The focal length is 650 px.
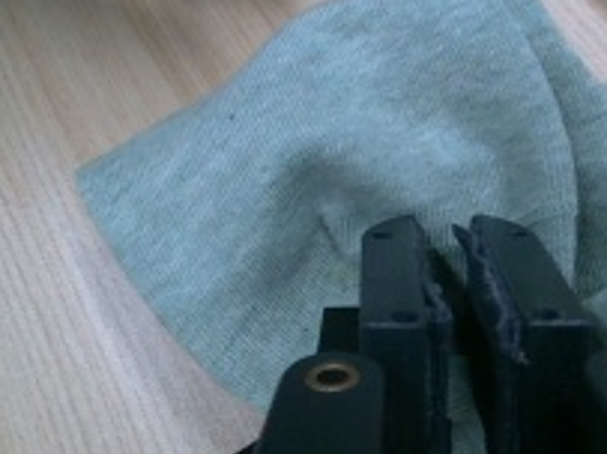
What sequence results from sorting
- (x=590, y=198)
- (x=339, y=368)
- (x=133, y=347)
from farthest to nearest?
(x=133, y=347) → (x=590, y=198) → (x=339, y=368)

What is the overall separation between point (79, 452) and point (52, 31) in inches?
4.03

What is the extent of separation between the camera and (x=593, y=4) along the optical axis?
0.463 feet

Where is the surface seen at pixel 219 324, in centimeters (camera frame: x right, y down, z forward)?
(-1.3, 1.5, 10.4)

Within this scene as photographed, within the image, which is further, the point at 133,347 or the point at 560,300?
the point at 133,347

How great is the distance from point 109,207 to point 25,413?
0.049 metres

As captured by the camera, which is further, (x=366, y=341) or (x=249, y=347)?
(x=249, y=347)

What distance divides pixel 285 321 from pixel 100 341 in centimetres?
5.0

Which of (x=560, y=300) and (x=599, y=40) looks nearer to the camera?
(x=560, y=300)

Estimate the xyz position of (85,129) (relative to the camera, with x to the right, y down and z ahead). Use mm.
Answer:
(-49, -22, 156)

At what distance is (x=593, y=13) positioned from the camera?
5.52 inches

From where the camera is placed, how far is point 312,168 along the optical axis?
105mm

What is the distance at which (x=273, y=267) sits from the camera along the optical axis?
10.4 centimetres

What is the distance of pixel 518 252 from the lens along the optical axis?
0.077 meters

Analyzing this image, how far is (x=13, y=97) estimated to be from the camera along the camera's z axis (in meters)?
0.164

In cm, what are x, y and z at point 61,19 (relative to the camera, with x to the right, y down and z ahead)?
(-6.0, -5.2, 17.1)

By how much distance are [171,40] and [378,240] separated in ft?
0.324

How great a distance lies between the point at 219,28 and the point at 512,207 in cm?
9.5

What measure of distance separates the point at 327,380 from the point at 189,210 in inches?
2.04

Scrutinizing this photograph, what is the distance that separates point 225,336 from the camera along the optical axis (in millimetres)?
103

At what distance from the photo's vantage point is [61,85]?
16.2 centimetres

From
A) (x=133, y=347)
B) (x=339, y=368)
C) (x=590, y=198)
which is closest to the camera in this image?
(x=339, y=368)

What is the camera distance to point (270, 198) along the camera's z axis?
105 millimetres
